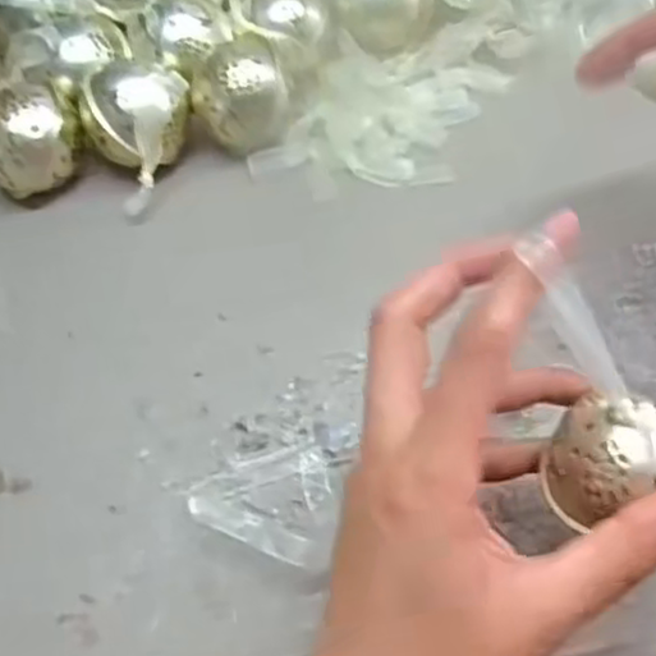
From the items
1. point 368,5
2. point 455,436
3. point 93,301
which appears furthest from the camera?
point 368,5

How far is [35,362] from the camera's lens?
0.43m

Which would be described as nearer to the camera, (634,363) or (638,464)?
(638,464)

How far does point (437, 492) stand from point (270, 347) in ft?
0.59

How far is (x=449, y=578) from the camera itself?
0.841ft

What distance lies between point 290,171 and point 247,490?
0.18 meters

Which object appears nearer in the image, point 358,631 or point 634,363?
point 358,631

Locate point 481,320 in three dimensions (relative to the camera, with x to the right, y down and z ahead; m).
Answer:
(0.044, -0.002, 0.261)

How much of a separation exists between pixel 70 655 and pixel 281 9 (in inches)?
13.31

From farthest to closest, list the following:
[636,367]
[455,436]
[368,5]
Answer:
[368,5], [636,367], [455,436]

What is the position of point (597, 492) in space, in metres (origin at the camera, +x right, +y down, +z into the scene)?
(0.085, 0.052, 0.285)

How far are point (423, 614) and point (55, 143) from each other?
317mm

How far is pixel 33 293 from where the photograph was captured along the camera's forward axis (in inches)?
17.88

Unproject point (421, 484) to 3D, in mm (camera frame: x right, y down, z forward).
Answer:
(27, 44, 258)

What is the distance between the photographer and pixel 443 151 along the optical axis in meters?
0.47

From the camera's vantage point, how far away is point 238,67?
458mm

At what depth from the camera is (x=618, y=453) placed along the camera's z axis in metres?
0.28

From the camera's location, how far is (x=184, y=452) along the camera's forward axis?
1.307ft

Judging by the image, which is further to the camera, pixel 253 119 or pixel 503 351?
pixel 253 119

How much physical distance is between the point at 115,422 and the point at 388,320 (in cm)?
17.0

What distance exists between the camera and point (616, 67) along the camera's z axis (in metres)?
0.36

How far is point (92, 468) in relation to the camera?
40.0 cm

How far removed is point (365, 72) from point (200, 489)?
25.0 centimetres
